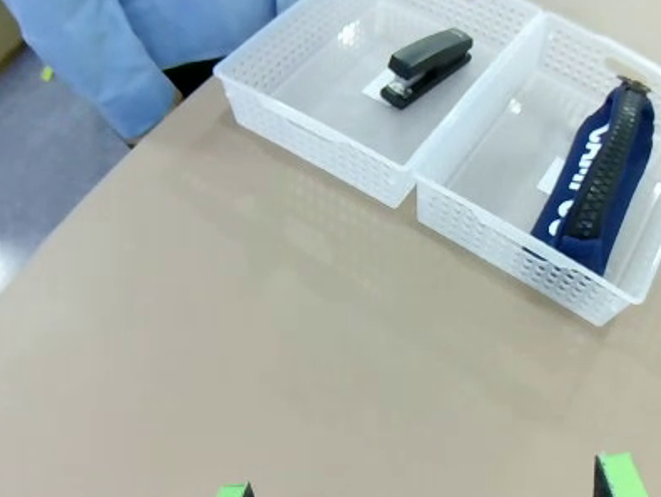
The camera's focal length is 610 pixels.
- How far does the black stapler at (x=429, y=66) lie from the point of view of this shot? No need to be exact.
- The distance between the lens and the black stapler at (x=429, y=66) is 0.60 meters.
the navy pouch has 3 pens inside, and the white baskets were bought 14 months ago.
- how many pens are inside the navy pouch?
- 3 pens
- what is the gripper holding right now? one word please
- nothing
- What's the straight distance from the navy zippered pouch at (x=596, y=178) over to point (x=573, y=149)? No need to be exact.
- A straight line from the navy zippered pouch at (x=596, y=178) to point (x=573, y=149) would be 0.12 meters long.
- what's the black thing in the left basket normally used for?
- it's used to fasten sheets of paper together with staples.
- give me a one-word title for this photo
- stationery
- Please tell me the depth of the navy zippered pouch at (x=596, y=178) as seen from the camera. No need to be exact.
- From the lens, the navy zippered pouch at (x=596, y=178) is about 0.47 meters away.
